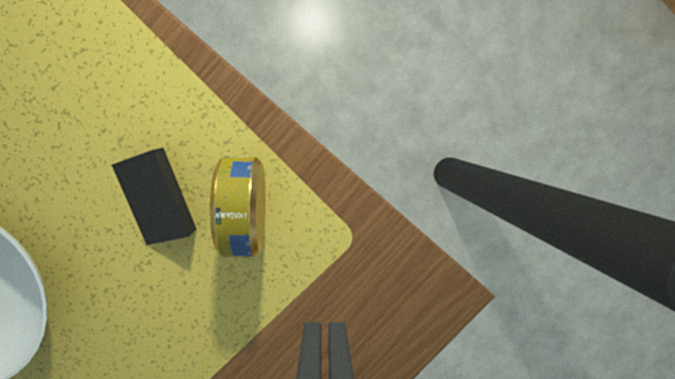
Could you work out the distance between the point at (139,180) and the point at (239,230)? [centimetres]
About 12.5 centimetres.

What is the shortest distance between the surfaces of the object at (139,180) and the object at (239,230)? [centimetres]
About 3.1 centimetres.

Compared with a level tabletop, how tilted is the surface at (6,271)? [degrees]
About 1°.

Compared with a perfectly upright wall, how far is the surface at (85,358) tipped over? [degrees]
About 90°.

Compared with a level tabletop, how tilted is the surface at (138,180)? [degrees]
About 29°.

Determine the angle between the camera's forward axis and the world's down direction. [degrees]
About 10°.

